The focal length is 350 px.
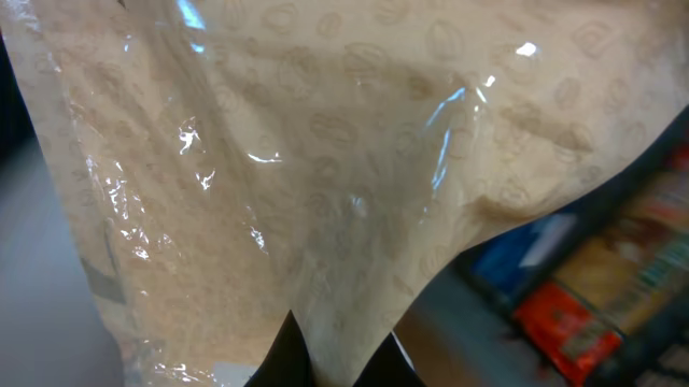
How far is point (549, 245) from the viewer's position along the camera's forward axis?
40.5 centimetres

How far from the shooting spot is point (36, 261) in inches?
15.38

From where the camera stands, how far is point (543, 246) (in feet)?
1.332

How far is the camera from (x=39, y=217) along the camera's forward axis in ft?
1.237

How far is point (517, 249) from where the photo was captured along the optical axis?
41.2 centimetres

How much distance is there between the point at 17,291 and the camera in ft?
1.292
